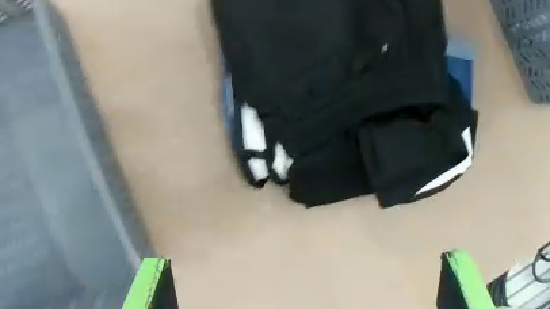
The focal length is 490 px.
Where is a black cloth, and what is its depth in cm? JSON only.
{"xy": [328, 7], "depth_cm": 36.7}
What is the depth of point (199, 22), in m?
0.47
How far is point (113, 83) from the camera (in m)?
0.45
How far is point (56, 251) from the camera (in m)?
0.43
